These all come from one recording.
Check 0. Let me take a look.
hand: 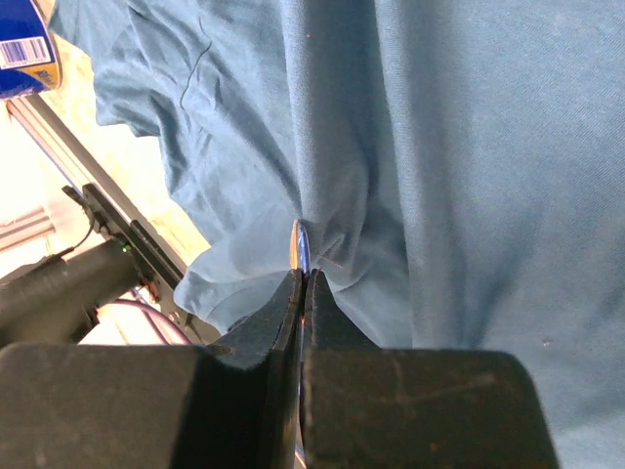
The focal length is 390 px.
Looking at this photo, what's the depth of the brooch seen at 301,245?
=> 6.1 in.
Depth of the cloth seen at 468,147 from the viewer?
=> 5.6 in.
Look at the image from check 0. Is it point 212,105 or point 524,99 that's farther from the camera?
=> Point 212,105.
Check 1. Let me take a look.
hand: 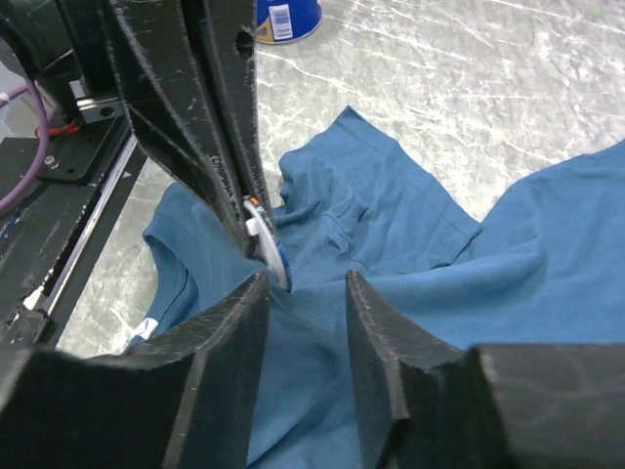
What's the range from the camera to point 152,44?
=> 4.8 in.
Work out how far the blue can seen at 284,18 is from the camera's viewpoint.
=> 17.0 in.
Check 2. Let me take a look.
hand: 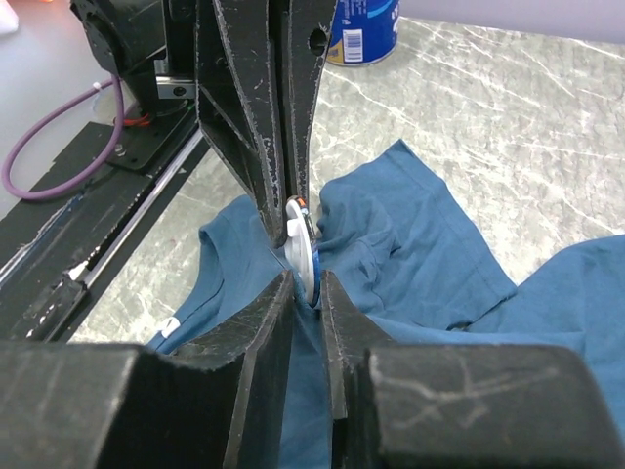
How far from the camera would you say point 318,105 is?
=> 17.0 in.
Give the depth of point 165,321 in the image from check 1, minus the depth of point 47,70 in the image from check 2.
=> -9.3 in.
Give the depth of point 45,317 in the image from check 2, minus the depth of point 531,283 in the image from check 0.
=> 6.8 in.
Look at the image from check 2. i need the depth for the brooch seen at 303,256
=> 5.8 in.
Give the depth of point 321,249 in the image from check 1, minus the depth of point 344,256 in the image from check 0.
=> 5.0 in.
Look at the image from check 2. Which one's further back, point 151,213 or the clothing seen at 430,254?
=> Point 151,213.
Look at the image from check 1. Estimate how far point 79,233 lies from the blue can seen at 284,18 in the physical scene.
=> 12.4 in.
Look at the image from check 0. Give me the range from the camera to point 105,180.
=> 17.1 in.
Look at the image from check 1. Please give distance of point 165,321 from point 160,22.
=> 8.6 in.
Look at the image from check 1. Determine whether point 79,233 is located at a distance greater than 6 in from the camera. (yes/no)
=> Yes.
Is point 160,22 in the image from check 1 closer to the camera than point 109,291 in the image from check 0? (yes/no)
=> Yes.
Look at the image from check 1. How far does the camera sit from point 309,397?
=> 10.0 in.
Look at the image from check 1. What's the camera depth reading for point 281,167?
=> 13.9 in.
